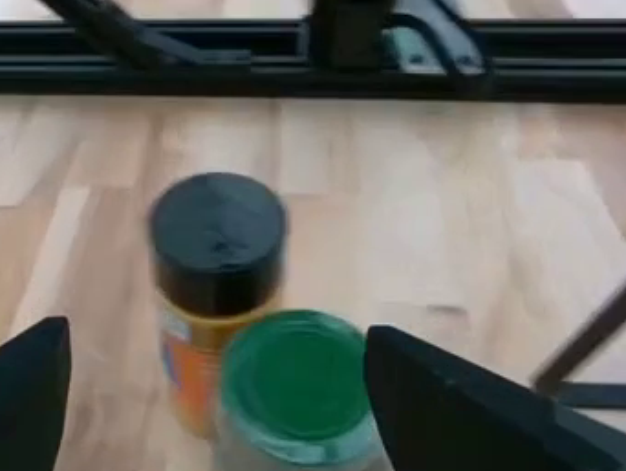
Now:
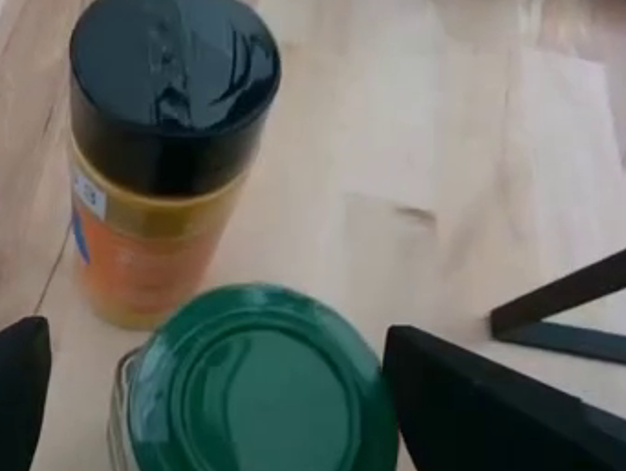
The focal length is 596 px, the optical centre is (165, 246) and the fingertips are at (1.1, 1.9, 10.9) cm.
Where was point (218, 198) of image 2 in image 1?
[266, 312]
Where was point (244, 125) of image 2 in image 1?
[272, 258]
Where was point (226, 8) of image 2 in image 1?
[248, 186]
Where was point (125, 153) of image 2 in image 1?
[193, 290]
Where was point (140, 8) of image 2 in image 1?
[191, 197]
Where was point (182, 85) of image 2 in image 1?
[227, 240]
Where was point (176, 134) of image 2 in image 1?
[225, 271]
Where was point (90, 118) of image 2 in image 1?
[169, 272]
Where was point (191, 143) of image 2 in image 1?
[237, 276]
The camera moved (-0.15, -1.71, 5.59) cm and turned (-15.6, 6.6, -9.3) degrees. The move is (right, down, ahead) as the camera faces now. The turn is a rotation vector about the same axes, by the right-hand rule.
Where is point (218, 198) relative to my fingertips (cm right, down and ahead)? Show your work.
In image 1: (266, 312)
Lens distortion: small
With the camera's turn undone = (266, 312) rotated by (15.6, -6.6, 9.3) degrees = (198, 159)
Shift in y = 159 - 198 = -39 px
Pixels from centre = 159 - 246 = -87 px
Depth = (focal length · move down - pixels from centre · move ahead) / shift = (596 · (-1.71) - (-87) · 5.59) / (-39) = (-1019.16 - (-486.33)) / (-39) = -532.83 / (-39) = 13.7 cm
Right of the camera = (x - centre x) · depth / focal length = (218 - 165) · 13.7 / 596 = 1.2 cm
Down from the camera = (y - centre y) · depth / focal length = (198 - 246) · 13.7 / 596 = -1.1 cm
From the fingertips = (right, down, depth) - fingertips = (1.2, -1.1, 13.7) - (1.1, 1.9, 10.9) = (0.1, -3.0, 2.8) cm
Would closing now pinch that exact spot? no
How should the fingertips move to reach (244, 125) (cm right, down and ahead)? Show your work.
In image 1: (272, 258)
Lens distortion: small
With the camera's turn undone = (272, 258) rotated by (15.6, -6.6, 9.3) degrees = (214, 106)
Shift in x = 214 - 244 = -30 px
Pixels from centre = 214 - 165 = 49 px
Depth = (focal length · move right - pixels from centre · move ahead) / shift = (596 · (-0.15) - 49 · 5.59) / (-30) = (-89.4 - 273.91) / (-30) = -363.31 / (-30) = 12.1 cm
Right of the camera = (x - centre x) · depth / focal length = (244 - 165) · 12.1 / 596 = 1.6 cm
Down from the camera = (y - centre y) · depth / focal length = (125 - 246) · 12.1 / 596 = -2.5 cm
From the fingertips = (right, down, depth) - fingertips = (1.6, -2.5, 12.1) - (1.1, 1.9, 10.9) = (0.5, -4.4, 1.2) cm
Would closing now pinch that exact spot? no
